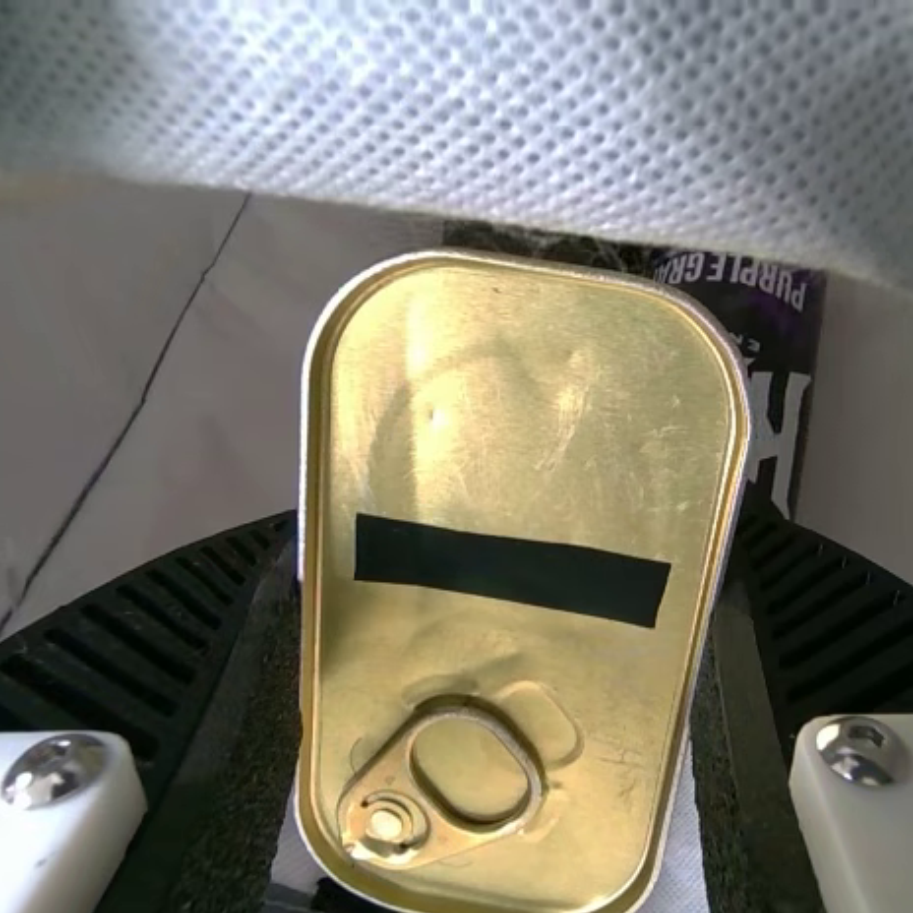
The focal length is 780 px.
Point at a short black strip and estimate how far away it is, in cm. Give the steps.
Pixel: (591, 581)
Endpoints: (356, 545), (661, 594)
Span in the image = sqrt((661 - 356)^2 + (594 - 545)^2) = 309 px
True span ≈ 3.9 cm
Distance from the camera = focal length * true span / span in the image = 780 * 3.9 / 309 = 9.8 cm
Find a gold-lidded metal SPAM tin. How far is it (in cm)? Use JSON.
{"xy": [526, 443], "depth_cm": 9.4}
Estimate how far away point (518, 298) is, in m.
0.09
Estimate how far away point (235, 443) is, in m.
0.19
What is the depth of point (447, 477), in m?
0.10
